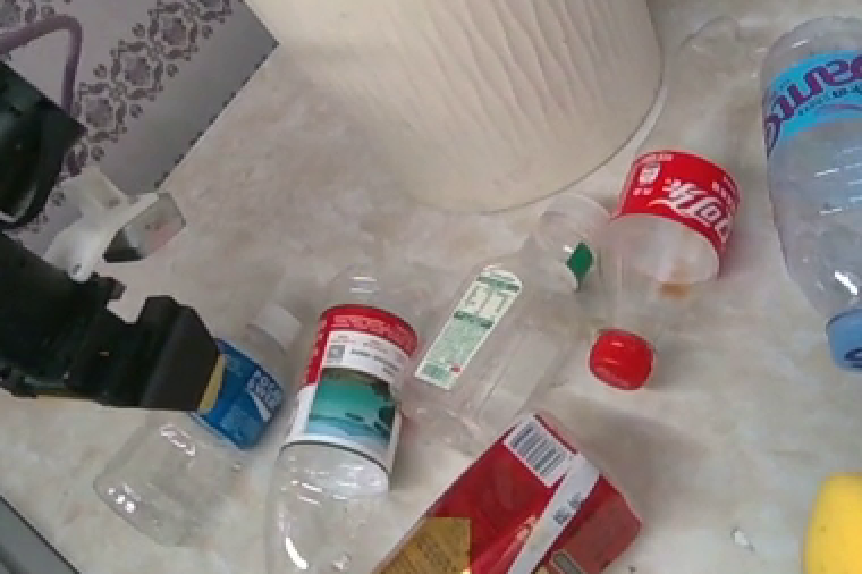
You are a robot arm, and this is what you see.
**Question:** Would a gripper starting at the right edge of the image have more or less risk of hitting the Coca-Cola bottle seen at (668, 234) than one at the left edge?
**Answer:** More.

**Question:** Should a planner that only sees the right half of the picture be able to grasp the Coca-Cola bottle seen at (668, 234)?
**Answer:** Yes.

